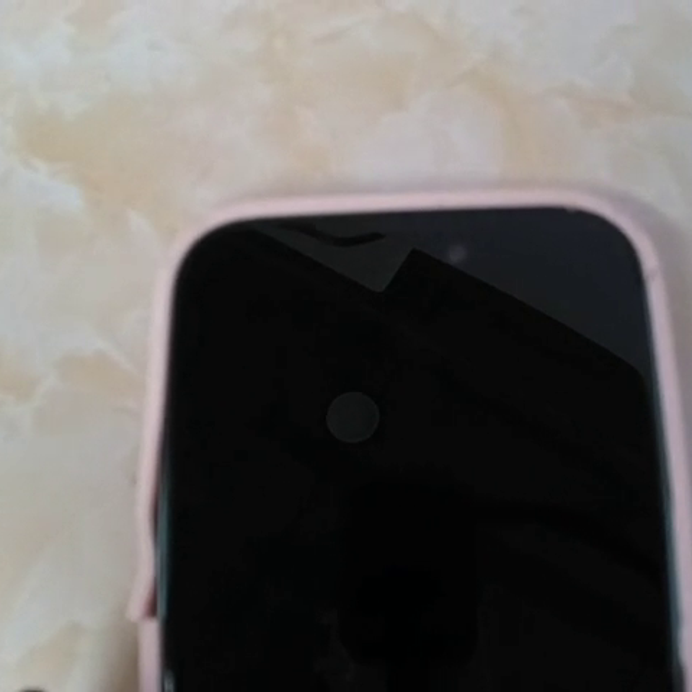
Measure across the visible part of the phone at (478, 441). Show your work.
Real size ≈ 8.4 cm
Endpoints: (146, 441), (681, 441)
Size in the image = 681 − 146 = 535 px
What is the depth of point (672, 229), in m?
0.12
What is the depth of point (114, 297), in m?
0.12
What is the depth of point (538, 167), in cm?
12.3
